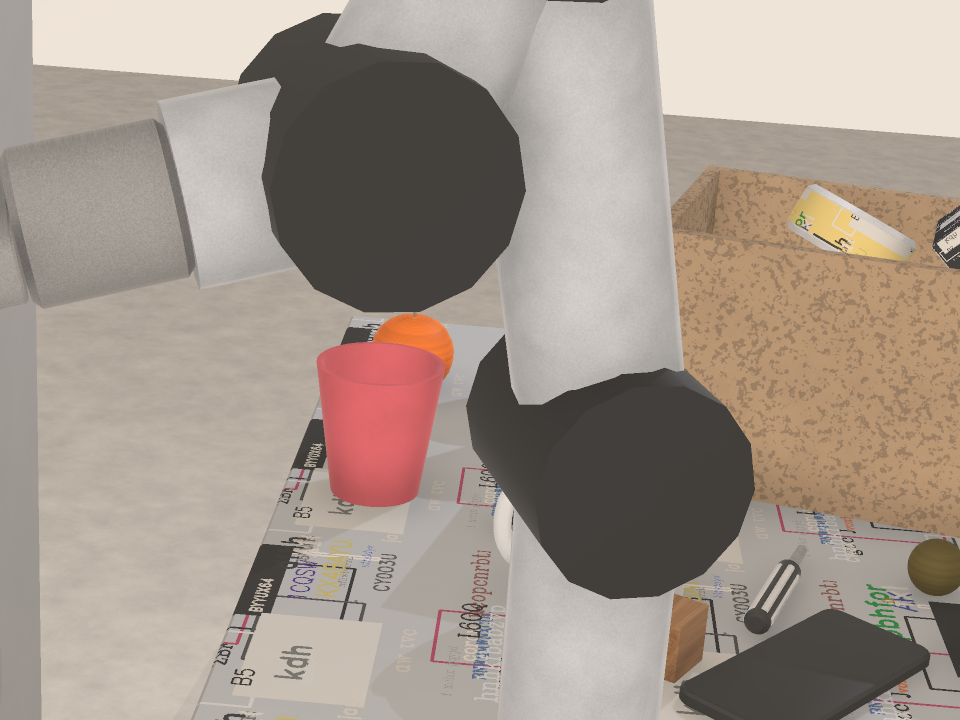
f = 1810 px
### Can you tell how far the can at pixel x=846, y=227 is from the camera? Report lengths in metres. Tell me briefly.
Approximately 1.193 m.

### What's the distance between the can at pixel x=846, y=227 and the cup at pixel x=378, y=419? Report lengths in metres. Tell me briefly.
Around 0.341 m.

### Does the point at x=938, y=173 fall at a range of less than 3.4 m from the camera? (Y/N)
N

